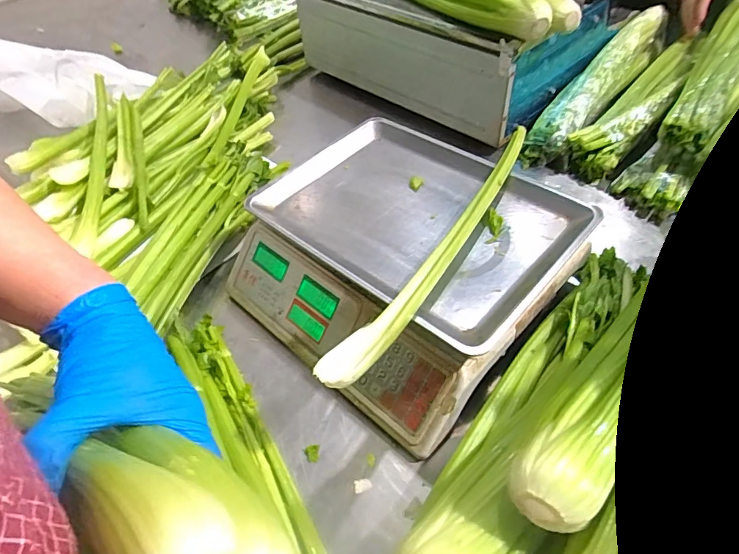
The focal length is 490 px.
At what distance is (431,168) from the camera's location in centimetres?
61.6

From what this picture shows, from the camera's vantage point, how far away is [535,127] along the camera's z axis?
0.765m

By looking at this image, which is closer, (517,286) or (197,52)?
(517,286)

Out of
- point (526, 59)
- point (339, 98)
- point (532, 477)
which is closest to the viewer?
point (532, 477)

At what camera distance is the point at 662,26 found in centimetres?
87.8

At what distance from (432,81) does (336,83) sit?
0.256 metres

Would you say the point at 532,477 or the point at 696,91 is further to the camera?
the point at 696,91

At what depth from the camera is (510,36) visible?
663mm

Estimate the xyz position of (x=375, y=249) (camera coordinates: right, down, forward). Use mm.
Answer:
(6, -31, 541)

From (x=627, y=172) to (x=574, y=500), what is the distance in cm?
55.5

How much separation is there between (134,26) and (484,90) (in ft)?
3.772

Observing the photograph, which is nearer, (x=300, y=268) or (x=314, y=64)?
(x=300, y=268)

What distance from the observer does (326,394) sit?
0.538 m

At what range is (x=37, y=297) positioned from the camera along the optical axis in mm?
288

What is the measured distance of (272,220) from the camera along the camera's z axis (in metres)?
0.563

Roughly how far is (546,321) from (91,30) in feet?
5.196

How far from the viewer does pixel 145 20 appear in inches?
54.52

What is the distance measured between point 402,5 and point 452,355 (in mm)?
616

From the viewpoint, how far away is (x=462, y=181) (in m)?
0.590

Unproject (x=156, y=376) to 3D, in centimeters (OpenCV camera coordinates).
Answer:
(-12.5, 5.9, 28.7)

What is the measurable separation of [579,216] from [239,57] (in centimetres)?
82.7

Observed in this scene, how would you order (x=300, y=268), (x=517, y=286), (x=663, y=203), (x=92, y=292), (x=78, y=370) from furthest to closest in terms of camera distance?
(x=663, y=203) > (x=300, y=268) > (x=517, y=286) > (x=92, y=292) > (x=78, y=370)

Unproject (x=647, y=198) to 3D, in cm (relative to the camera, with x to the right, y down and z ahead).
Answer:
(38.0, -10.7, 66.6)
